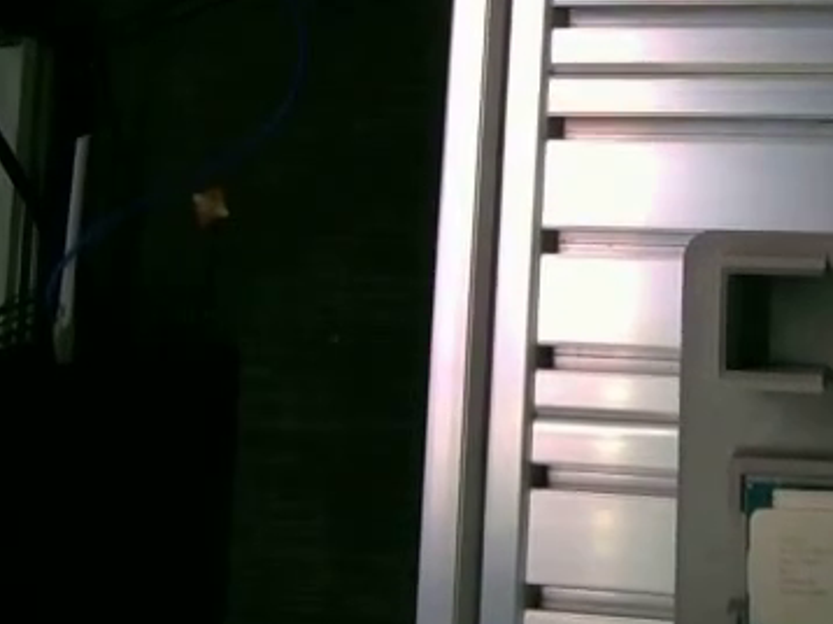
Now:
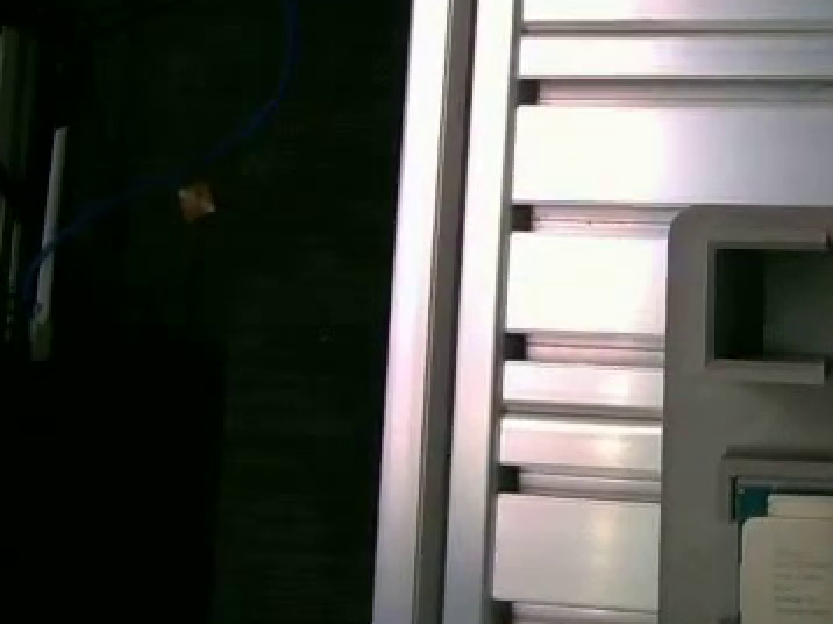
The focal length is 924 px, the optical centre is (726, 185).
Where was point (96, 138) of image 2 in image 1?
[111, 144]
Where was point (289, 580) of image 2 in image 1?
[301, 575]
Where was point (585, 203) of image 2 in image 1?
[608, 228]
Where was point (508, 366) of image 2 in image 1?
[539, 375]
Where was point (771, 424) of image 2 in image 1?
[776, 427]
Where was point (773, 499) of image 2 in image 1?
[777, 493]
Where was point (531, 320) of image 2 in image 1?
[559, 333]
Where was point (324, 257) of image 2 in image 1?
[335, 260]
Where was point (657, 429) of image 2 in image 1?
[673, 431]
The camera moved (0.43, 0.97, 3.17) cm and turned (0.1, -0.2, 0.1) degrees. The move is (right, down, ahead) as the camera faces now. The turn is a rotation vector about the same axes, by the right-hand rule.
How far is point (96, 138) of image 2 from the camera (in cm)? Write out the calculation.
In image 1: (111, 144)
Lens distortion: too large to triangulate
Depth by eye ≈ 118.5 cm
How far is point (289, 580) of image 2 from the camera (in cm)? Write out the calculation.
In image 1: (301, 575)
Lens distortion: small
Corrected for the turn = (301, 575) rotated by (-0.1, 0.2, -0.1) degrees = (305, 577)
Parallax in x = 305 - 289 = 16 px
Pixels from centre = 305 - 726 = -421 px
Depth = (focal length * move right - pixels from centre * move ahead) / parallax = (924 * 0.43 - (-421) * 3.17) / 16 = (397.32 - (-1334.57)) / 16 = 1731.89 / 16 = 108.2 cm
